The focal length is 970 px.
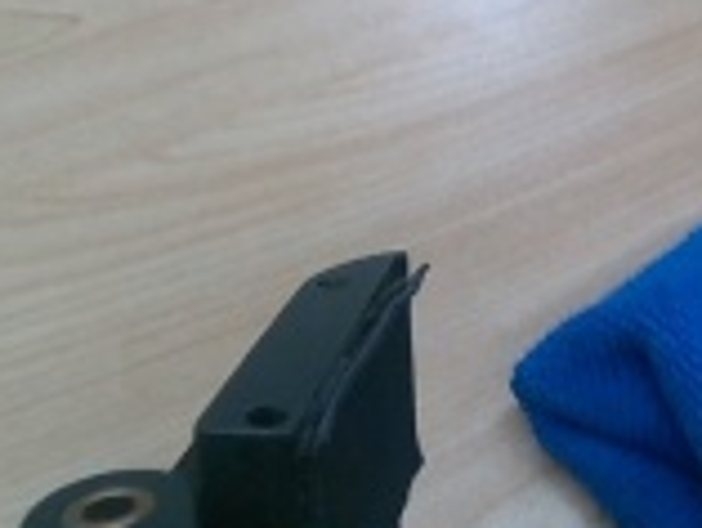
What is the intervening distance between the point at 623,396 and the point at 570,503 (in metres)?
0.021

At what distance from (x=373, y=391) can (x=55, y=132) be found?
5.99 inches

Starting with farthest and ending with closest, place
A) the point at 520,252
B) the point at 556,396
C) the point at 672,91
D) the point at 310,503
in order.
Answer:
1. the point at 672,91
2. the point at 520,252
3. the point at 556,396
4. the point at 310,503

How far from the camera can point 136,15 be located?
239 mm

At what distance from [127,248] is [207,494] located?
0.422 ft

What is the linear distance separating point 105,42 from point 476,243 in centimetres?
10.0

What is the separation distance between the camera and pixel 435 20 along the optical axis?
23.1 cm

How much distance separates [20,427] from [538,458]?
8.6cm

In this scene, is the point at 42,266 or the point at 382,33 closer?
the point at 42,266

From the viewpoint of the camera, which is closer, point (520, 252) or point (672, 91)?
point (520, 252)

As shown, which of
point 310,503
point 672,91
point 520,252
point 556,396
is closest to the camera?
point 310,503

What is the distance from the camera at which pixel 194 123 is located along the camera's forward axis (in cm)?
21.6

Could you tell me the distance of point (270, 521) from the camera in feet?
0.237

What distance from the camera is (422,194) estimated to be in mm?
198

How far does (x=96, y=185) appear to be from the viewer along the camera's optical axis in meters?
0.207

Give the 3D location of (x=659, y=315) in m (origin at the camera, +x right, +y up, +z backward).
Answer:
(0.047, -0.008, -0.143)

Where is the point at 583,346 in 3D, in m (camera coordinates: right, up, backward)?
(0.038, -0.013, -0.153)

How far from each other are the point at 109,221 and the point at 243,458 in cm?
13.6

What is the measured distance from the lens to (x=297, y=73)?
0.732 feet

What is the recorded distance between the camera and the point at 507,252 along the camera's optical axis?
0.187 m

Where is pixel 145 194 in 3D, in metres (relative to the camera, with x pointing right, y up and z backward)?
(-0.039, 0.014, -0.204)

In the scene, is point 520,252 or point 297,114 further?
point 297,114

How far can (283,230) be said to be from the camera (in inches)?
7.71
